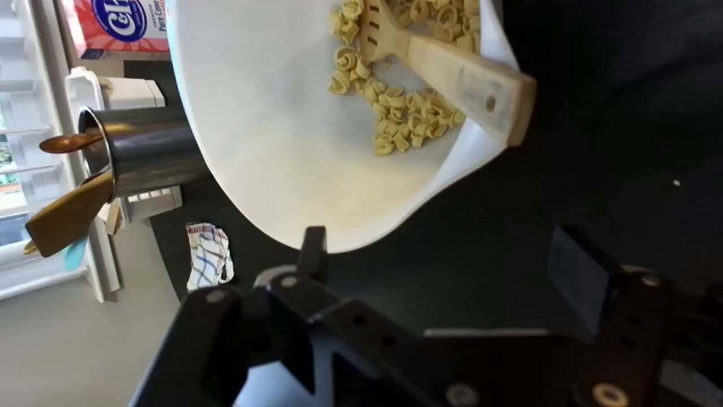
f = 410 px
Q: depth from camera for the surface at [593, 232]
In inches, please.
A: about 12 inches
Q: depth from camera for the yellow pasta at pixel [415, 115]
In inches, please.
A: about 15 inches
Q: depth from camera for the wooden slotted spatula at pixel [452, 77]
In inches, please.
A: about 8 inches
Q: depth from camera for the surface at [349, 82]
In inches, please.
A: about 16 inches
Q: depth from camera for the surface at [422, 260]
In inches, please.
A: about 17 inches
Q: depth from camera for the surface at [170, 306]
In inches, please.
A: about 42 inches
